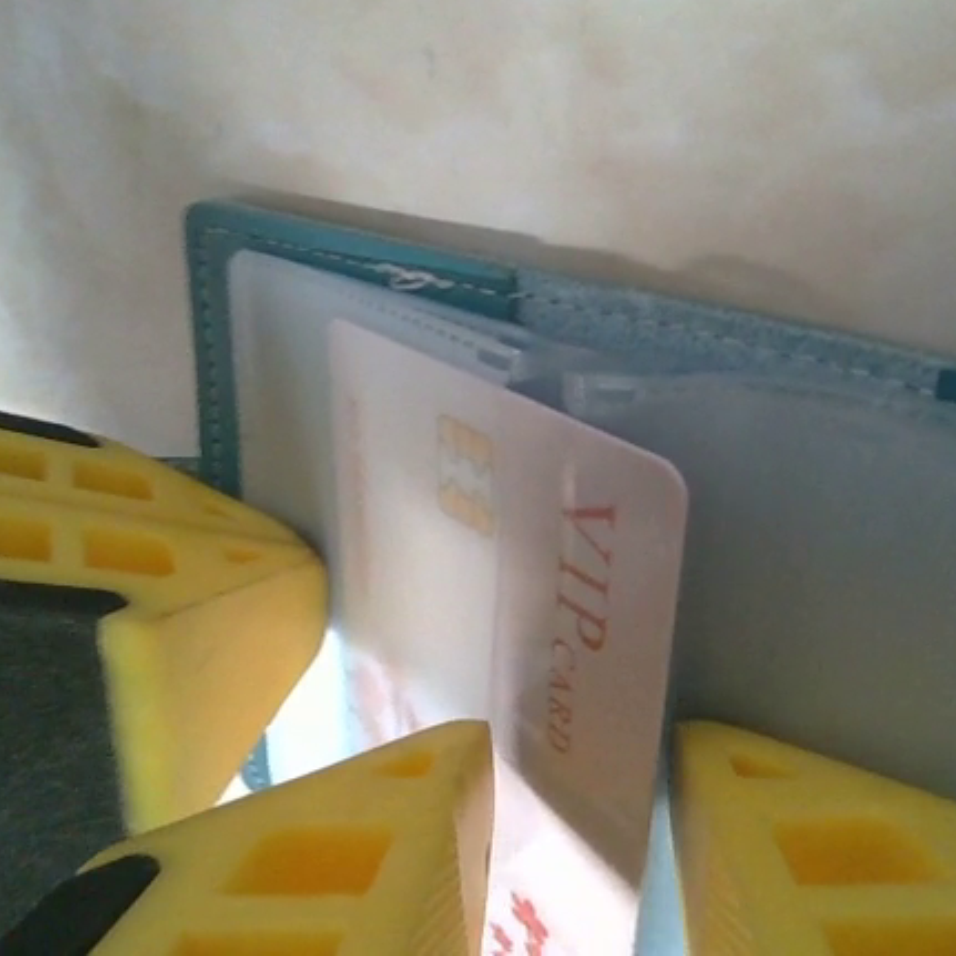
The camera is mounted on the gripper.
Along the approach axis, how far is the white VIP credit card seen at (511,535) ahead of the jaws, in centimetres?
About 1.0 cm, forward only.
